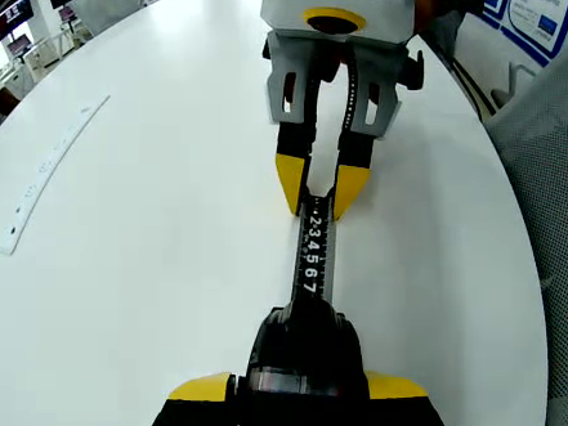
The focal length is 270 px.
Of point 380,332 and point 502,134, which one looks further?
point 502,134

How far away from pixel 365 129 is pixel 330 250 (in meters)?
0.086

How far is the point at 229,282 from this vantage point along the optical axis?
0.186 m

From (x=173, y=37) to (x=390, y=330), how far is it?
73.8cm

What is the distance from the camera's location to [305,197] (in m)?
0.207

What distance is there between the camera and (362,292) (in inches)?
6.79

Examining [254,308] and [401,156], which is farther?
[401,156]

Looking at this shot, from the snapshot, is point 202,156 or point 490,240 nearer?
point 490,240

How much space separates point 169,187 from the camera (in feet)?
0.797

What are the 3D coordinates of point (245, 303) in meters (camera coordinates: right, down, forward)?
(-0.027, 0.060, 0.176)

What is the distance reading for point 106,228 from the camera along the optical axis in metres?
0.226

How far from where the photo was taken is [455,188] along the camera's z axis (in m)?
0.214

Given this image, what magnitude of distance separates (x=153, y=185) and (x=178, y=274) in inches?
4.05

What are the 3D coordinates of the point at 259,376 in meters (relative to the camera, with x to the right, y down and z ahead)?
(-0.009, 0.054, 0.079)

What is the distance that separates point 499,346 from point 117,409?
0.950ft

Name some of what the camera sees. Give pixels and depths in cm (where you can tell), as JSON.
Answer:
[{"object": "black tape measure case", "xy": [300, 391], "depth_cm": 7.1}, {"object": "white power strip", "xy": [48, 167]}]

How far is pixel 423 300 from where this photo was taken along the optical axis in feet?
0.537

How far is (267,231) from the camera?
206mm
